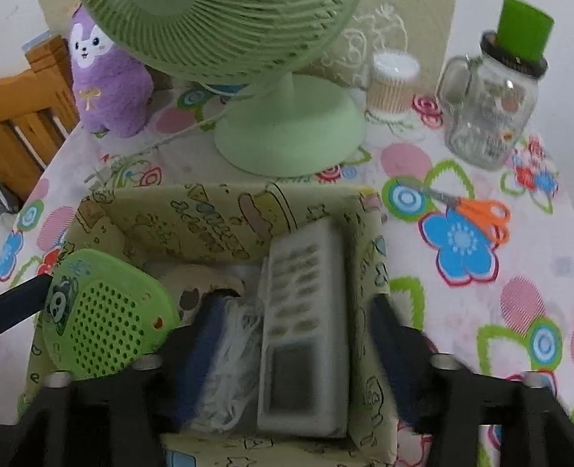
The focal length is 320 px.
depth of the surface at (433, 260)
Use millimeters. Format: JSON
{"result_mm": 257}
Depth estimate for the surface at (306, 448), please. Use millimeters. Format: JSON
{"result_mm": 135}
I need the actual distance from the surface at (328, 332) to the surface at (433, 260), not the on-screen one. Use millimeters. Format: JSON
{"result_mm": 147}
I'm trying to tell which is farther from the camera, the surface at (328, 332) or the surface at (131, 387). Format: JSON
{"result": "surface at (328, 332)"}
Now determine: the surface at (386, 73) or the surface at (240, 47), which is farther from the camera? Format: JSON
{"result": "surface at (386, 73)"}
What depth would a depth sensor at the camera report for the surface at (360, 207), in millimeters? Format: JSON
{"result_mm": 180}
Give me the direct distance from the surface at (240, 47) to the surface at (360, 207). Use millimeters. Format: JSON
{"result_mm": 123}
